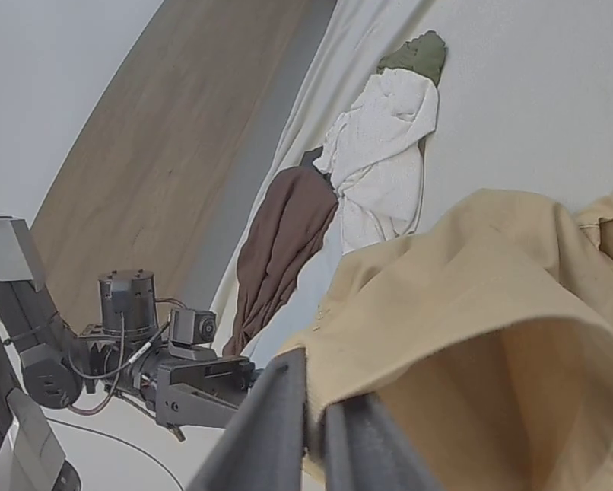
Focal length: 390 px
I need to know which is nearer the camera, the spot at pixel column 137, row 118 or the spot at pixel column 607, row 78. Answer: The spot at pixel column 607, row 78.
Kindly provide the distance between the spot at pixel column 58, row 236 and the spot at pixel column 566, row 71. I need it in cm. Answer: 102.3 cm.
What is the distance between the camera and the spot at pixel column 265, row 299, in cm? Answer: 60.8 cm.
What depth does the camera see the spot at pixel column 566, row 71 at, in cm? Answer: 26.6 cm.
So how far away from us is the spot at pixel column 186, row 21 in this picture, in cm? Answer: 97.5 cm.
